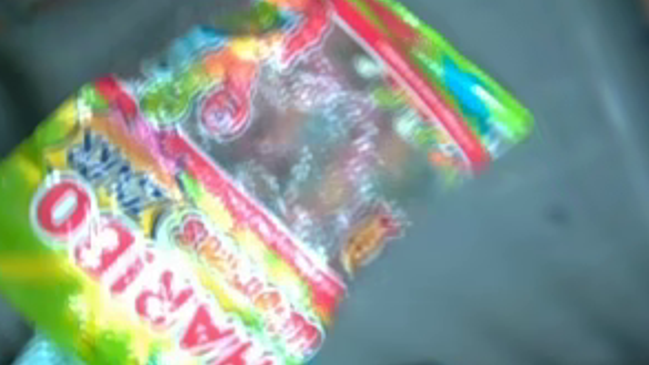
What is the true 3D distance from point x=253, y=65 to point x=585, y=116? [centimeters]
14.1

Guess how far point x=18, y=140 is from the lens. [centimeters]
27.1

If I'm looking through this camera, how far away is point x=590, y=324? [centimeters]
30.6

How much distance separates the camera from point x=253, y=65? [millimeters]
252

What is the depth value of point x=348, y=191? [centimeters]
26.0

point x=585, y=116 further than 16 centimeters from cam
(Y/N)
Y

